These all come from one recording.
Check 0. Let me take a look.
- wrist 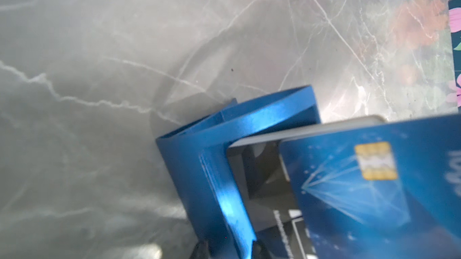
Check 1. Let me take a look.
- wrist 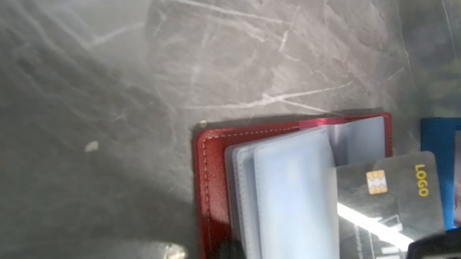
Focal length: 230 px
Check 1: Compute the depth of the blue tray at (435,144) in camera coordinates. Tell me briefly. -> Depth: 21.3 cm.
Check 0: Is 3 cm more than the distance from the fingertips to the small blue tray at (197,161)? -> No
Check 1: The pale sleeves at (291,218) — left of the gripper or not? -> No
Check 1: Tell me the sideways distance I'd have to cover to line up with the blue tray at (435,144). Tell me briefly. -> 19.3 cm to the right, roughly.
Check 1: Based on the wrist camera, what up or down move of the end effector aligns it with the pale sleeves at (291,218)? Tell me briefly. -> Estimate: 0.6 cm up.
